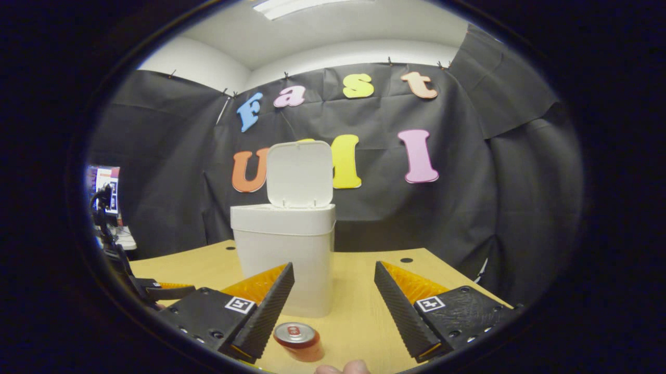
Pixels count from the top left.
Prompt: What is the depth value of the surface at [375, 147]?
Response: 0.760 m.

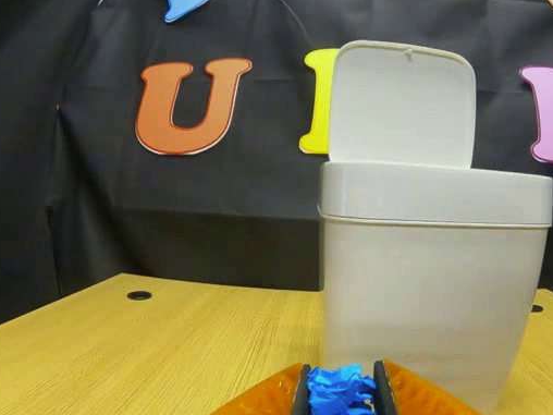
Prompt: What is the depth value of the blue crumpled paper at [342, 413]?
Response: 0.113 m.

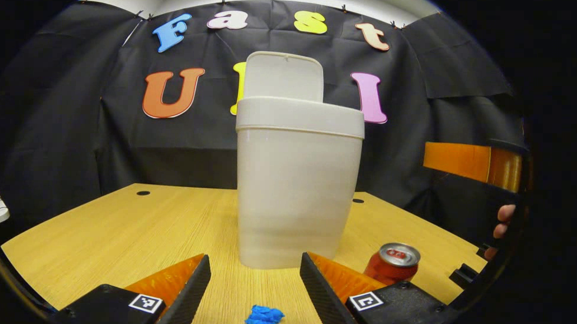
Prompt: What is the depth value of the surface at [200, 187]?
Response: 0.730 m.

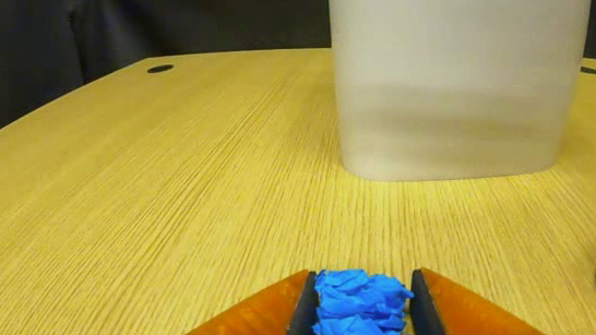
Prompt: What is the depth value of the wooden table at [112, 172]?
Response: 0.284 m.

